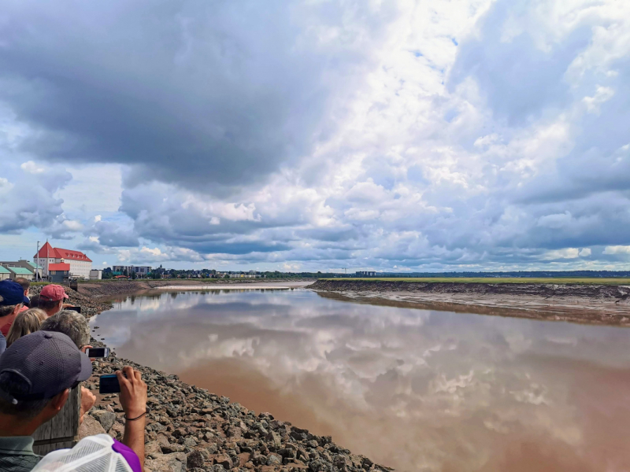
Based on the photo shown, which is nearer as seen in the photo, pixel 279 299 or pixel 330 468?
pixel 330 468

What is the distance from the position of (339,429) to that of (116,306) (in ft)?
131

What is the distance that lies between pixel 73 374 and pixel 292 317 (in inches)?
1126

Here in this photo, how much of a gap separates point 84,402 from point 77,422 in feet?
2.32

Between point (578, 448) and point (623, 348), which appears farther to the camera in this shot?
point (623, 348)

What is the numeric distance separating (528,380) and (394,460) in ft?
25.3

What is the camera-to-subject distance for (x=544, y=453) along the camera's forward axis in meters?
8.16

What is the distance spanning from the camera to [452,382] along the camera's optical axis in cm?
1229

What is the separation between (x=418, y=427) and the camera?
918cm

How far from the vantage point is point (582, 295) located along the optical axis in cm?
4759

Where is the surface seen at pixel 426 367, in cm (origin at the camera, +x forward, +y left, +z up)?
(1401, -453, -536)

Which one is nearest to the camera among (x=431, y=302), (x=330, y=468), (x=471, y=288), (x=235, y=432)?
(x=330, y=468)

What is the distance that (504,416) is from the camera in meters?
9.78

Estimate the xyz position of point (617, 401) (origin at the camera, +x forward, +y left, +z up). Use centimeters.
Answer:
(1102, -968, -530)

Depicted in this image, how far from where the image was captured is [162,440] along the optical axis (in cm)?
678

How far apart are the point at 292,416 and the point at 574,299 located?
5216 cm

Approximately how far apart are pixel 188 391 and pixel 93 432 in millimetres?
5228

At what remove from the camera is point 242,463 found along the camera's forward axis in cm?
667

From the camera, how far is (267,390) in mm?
11844

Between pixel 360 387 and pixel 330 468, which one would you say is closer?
pixel 330 468

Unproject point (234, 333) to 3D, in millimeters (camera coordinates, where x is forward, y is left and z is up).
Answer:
(21578, 5054, -6090)

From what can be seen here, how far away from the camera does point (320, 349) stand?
56.2 feet

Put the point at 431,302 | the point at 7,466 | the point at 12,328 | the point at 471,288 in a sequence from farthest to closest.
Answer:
the point at 471,288 → the point at 431,302 → the point at 12,328 → the point at 7,466
